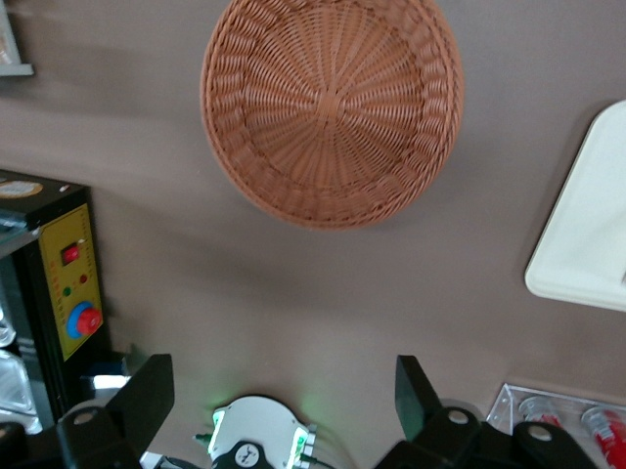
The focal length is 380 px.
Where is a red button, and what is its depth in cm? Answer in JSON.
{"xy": [89, 321], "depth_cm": 59.6}
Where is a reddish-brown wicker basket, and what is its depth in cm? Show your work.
Location: (333, 106)
Edge pixels: (201, 114), (462, 114)
Span in pixels = 462 - 201 = 261 px
Actual span: about 29.2 cm
Depth = focal length * actual span / span in pixels = 380 * 29.2 / 261 = 42.5 cm
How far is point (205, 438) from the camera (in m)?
0.758
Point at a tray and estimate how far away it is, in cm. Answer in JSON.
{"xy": [588, 235], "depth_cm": 49.7}
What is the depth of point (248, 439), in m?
0.634
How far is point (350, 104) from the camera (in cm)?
46.0
